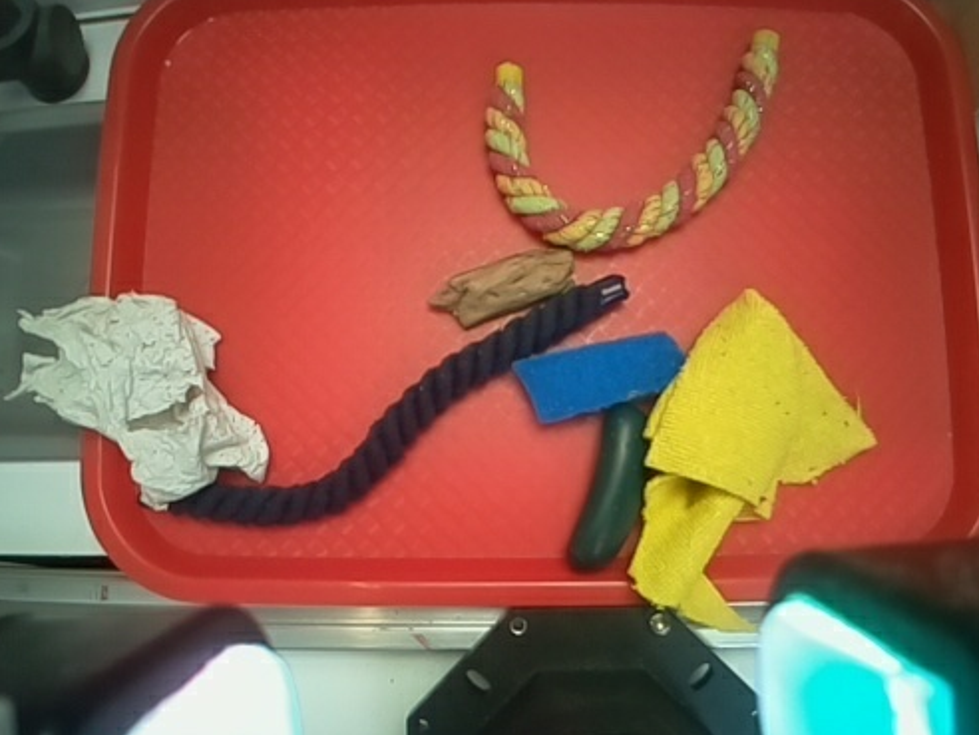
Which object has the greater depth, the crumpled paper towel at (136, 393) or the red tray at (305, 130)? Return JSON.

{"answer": "red tray"}

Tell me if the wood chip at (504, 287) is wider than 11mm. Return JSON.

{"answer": true}

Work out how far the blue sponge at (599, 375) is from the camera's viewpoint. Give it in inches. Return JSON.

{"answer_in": 10.9}

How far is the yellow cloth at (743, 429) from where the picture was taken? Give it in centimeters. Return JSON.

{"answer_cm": 26.2}

